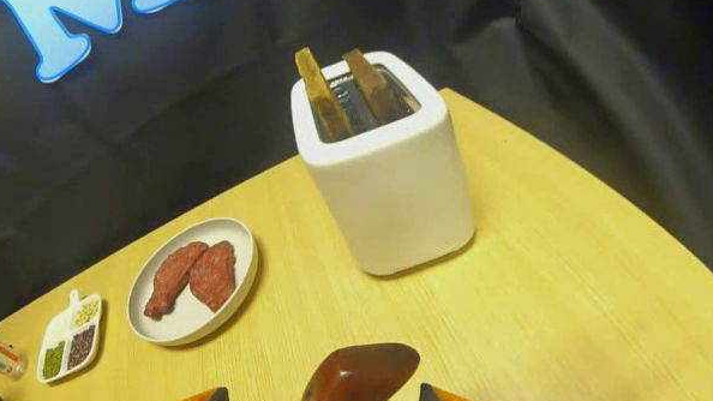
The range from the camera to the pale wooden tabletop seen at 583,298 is 10.3 inches.
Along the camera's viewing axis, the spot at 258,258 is 17.6 inches out.
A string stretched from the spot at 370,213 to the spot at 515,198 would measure 6.9 inches.
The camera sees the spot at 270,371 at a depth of 12.4 inches.
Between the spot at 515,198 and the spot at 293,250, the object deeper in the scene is the spot at 293,250.
